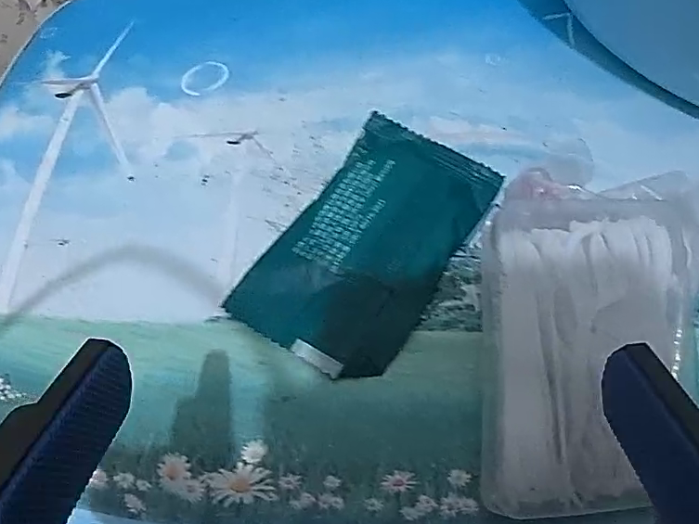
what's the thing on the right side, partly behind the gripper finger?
it's a clear plastic box full of thin white sticks, maybe floss picks.
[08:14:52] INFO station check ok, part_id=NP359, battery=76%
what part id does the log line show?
the part id is NP359.
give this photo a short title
gripper over a scenic tabletop
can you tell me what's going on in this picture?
two dark gripper fingers reach over a surface printed with wind turbines and daisies, where a small sealed packet and a clear plastic box are lying.
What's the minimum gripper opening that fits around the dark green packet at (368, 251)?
My estimate is 1.9 inches.
